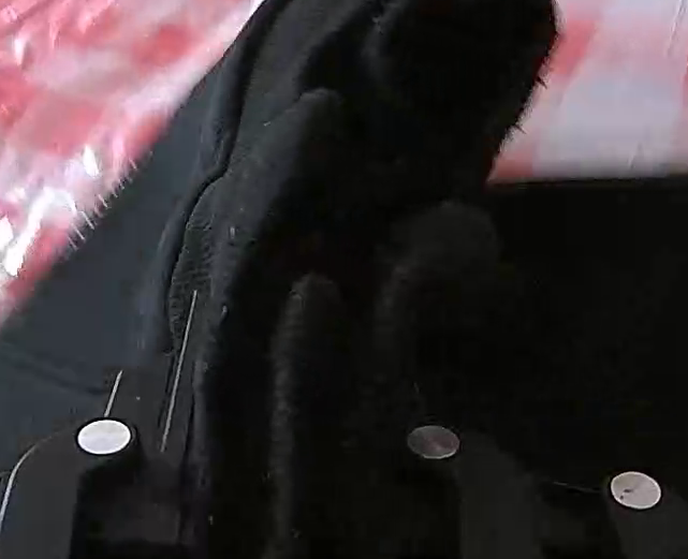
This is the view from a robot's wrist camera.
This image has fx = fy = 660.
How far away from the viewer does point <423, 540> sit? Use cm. approximately 8 cm
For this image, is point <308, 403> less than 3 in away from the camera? nope
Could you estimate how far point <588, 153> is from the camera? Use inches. approximately 10 in
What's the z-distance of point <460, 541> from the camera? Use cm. approximately 7 cm
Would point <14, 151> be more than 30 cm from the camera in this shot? yep
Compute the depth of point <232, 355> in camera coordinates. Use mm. approximately 96 mm
